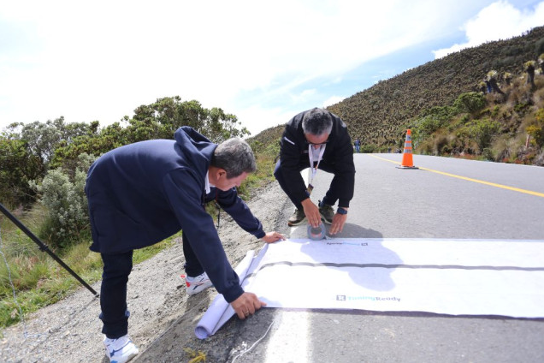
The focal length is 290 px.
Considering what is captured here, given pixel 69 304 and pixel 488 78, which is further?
pixel 488 78

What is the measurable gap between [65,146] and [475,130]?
16.8 m

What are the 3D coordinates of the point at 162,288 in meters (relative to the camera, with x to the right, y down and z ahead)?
(-1.10, 1.08, 2.95)

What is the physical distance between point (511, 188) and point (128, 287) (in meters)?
5.64

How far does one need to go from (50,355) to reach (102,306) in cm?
100

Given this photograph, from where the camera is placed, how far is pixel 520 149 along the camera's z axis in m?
10.2

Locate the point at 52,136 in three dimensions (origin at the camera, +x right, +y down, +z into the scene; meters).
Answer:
(-8.46, -1.73, 11.25)

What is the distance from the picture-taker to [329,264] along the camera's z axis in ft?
7.24

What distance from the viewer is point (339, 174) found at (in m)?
3.12

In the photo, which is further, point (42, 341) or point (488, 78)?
point (488, 78)

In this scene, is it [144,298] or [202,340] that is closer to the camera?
[202,340]

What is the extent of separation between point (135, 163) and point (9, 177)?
29.6ft

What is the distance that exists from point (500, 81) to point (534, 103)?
12699 millimetres

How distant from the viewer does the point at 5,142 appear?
8.18 m

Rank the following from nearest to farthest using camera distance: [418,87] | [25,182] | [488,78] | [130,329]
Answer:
[130,329], [25,182], [488,78], [418,87]

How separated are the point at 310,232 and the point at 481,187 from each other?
378cm

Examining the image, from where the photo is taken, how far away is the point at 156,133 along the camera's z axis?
31.0 feet

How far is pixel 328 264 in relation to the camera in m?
2.21

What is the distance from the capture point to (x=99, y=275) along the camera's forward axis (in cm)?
384

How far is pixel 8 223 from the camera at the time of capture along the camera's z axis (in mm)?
6332

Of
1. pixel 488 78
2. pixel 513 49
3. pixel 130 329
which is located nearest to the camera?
pixel 130 329

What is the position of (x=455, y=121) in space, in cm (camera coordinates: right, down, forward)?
(1256, -407, 2000)

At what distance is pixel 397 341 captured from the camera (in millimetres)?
1423
